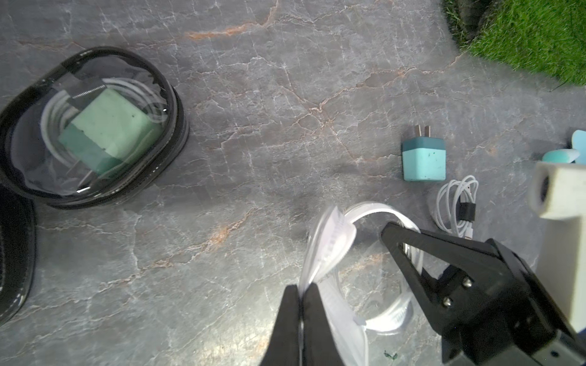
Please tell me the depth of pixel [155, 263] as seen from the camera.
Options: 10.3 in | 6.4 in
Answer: 6.4 in
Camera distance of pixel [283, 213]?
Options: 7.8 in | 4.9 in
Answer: 7.8 in
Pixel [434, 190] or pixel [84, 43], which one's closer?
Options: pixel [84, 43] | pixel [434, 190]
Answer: pixel [84, 43]
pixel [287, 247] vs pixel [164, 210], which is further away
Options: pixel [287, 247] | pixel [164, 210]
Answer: pixel [287, 247]
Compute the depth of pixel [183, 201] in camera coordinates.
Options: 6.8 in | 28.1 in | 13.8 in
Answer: 6.8 in
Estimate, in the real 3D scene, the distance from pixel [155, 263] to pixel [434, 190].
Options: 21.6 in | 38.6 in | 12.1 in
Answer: 12.1 in
